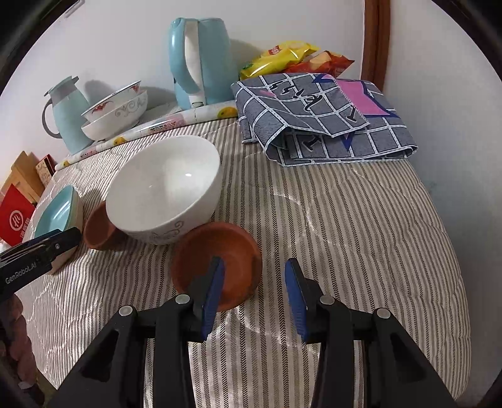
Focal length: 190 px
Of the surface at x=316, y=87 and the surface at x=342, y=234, the surface at x=316, y=87 is higher.
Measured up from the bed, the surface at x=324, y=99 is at 5 centimeters.
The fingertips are 4 centimeters off the bed.
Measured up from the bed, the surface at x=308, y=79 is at 8 centimeters.
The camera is 16 centimeters above the bed.
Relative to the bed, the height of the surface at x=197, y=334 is 9 centimeters.
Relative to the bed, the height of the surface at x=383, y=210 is 0 centimeters.
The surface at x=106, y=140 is 2 centimeters above the bed.
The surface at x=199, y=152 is 5 centimeters above the bed.
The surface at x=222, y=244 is 2 centimeters above the bed.
